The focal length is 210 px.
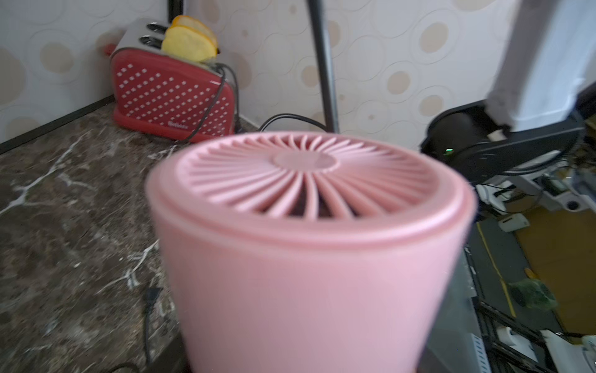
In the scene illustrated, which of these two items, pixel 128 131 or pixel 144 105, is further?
pixel 128 131

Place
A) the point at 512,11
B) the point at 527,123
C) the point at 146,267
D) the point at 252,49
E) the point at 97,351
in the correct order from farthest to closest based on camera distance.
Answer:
the point at 252,49 → the point at 512,11 → the point at 146,267 → the point at 97,351 → the point at 527,123

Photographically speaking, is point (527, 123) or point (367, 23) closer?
point (527, 123)

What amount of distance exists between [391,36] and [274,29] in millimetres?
313

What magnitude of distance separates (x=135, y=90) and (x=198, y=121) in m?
0.131

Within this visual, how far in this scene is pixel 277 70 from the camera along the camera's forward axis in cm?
65.4

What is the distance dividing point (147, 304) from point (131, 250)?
0.098 meters

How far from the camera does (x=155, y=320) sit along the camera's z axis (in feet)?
1.142

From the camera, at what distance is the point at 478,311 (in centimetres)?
67.0

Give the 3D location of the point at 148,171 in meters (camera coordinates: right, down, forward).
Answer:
(-0.339, -0.033, 0.480)

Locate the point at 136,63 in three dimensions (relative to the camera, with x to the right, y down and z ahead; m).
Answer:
(-0.314, -0.227, 0.410)

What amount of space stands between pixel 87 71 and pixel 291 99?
52.6 cm

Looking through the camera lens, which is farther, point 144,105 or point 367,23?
point 367,23

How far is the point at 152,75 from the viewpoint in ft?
1.404

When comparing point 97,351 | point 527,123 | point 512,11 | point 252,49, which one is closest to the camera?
point 527,123

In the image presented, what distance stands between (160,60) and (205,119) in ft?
0.457

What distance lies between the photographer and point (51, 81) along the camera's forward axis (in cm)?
44.4

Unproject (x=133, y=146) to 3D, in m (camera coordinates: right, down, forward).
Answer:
(-0.388, -0.089, 0.499)

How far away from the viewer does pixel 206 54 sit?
463 millimetres

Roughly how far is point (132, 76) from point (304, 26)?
429 mm

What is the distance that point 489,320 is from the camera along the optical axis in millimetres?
669

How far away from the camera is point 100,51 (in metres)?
0.501

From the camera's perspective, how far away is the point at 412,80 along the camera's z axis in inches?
22.27
